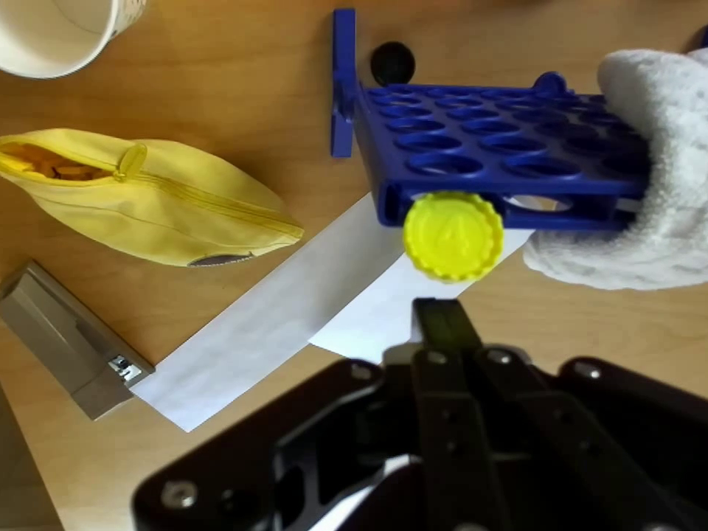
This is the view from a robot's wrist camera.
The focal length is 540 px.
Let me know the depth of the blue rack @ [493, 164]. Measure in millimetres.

Maybe 195 mm.

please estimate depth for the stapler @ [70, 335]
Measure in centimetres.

The camera is 43.6 cm from the stapler @ [70, 335].

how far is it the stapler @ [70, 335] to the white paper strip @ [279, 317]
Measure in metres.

Roughly 0.169 m in a straight line.

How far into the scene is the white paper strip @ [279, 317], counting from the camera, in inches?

Roughly 18.6 in from the viewpoint.

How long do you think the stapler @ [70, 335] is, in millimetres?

Looks like 134 mm.

